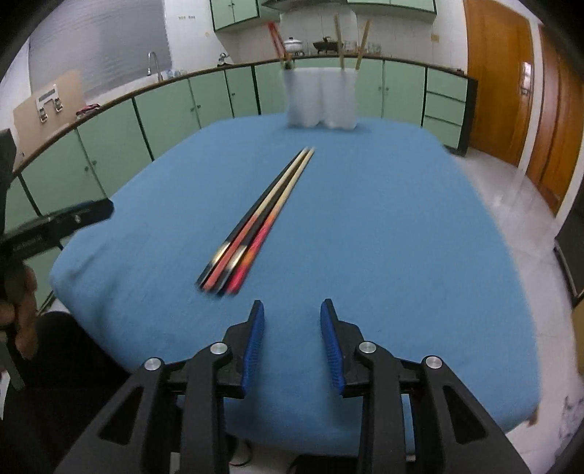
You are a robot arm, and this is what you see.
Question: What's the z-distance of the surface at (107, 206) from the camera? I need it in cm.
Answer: 13.8 centimeters

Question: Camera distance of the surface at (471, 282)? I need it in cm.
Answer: 12.6 centimeters

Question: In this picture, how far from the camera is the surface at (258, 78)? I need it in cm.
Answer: 181.0 centimeters

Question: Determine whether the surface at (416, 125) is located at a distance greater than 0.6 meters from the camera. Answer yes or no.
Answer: No

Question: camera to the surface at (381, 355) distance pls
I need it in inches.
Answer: 2.7 inches

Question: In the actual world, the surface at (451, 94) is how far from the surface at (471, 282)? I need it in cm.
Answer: 201.6 centimeters

